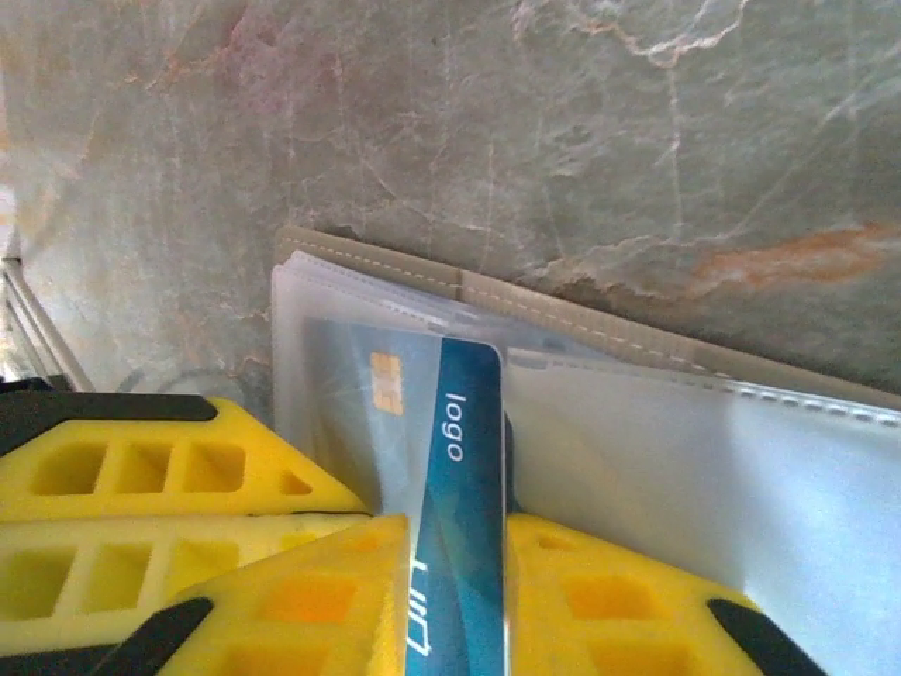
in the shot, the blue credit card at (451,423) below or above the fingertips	above
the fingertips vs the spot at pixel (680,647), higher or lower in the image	higher
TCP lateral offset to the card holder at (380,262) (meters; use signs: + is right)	-0.017
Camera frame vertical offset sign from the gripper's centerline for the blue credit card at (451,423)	up
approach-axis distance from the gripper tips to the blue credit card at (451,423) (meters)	0.010
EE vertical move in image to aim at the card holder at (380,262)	up
